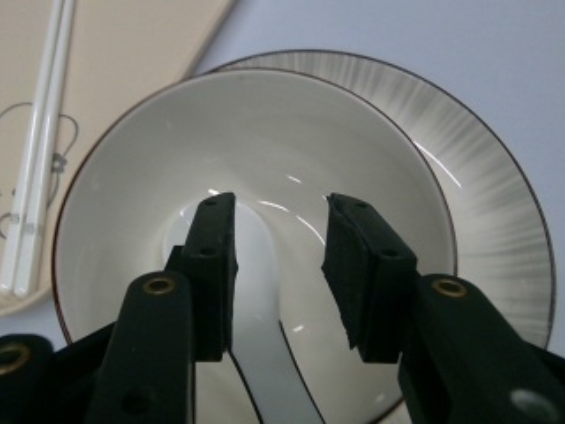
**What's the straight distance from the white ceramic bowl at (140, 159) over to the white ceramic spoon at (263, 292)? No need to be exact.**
8cm

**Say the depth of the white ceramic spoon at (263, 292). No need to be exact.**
17cm

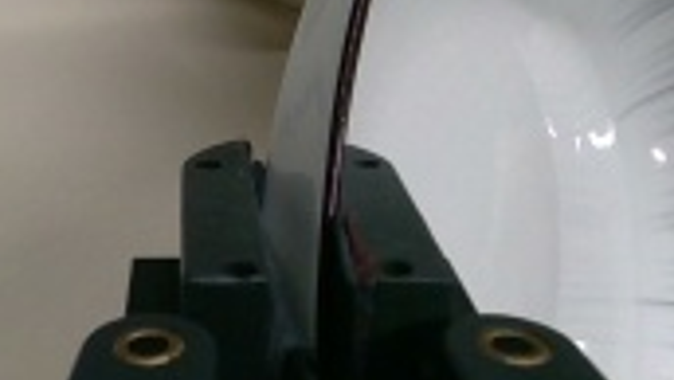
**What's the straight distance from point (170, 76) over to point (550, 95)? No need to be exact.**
10cm

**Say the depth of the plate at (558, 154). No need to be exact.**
19cm

